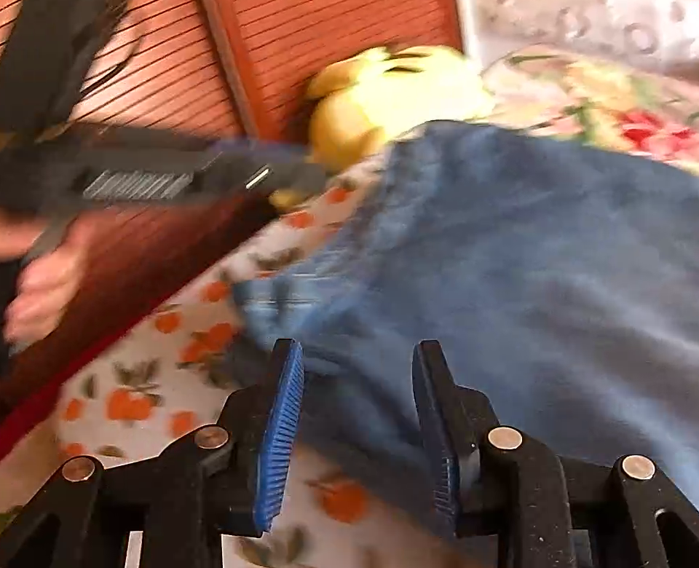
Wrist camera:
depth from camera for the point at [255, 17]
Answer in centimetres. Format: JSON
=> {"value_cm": 69.2}
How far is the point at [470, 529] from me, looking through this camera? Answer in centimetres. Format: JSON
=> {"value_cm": 6.9}
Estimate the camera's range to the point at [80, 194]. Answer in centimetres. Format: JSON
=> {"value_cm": 14.5}
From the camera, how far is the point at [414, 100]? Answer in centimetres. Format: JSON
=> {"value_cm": 74.7}
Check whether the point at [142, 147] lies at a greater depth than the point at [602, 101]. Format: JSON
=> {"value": false}
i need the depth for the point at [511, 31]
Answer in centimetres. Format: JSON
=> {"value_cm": 189.2}
